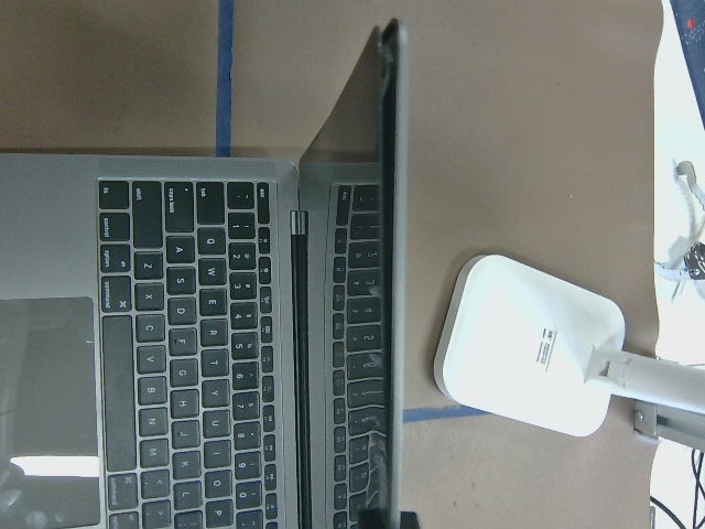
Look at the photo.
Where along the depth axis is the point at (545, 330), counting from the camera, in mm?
425
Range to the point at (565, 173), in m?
0.455
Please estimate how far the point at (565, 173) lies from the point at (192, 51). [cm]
32.3
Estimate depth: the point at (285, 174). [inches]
14.2
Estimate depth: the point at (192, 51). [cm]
34.2
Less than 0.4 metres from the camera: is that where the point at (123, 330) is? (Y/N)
Y.
